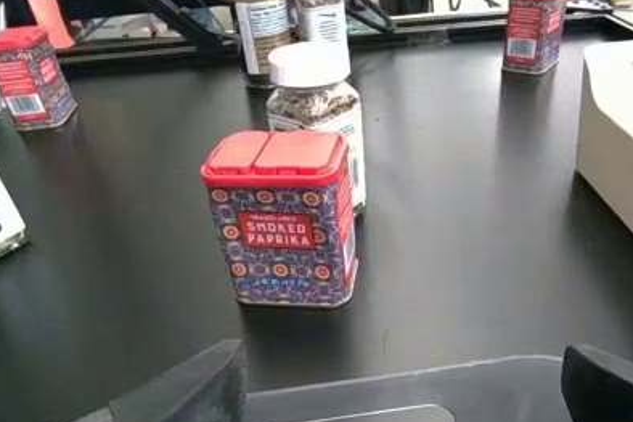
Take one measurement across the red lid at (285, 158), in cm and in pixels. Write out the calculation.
Physical span ≈ 6.8 cm
Edges: (206, 161), (344, 157)
Span in the image = √((344 - 206)² + (161 - 157)²) = 138 px
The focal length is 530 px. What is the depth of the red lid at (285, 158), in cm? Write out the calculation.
Depth = focal length · physical span / span in the image = 530 · 6.8 / 138 = 26.1 cm
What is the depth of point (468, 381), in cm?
14.8
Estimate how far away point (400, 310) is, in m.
0.291
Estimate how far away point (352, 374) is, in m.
0.257
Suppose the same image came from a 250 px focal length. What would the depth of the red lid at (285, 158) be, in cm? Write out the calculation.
Depth = focal length · physical span / span in the image = 250 · 6.8 / 138 = 12.3 cm
